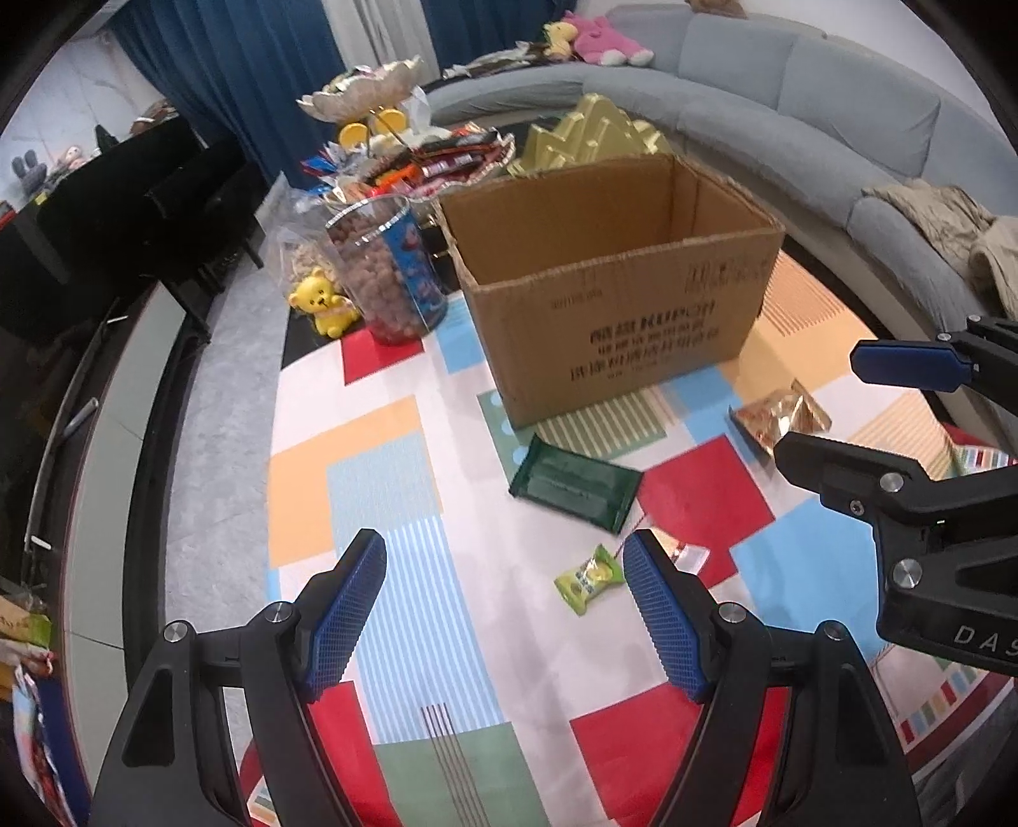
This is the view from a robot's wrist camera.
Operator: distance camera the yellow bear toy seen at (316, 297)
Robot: 403mm
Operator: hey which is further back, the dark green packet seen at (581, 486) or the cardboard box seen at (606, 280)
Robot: the dark green packet
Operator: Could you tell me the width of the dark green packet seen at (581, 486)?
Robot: 45mm
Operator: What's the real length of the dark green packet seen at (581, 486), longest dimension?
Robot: 90mm
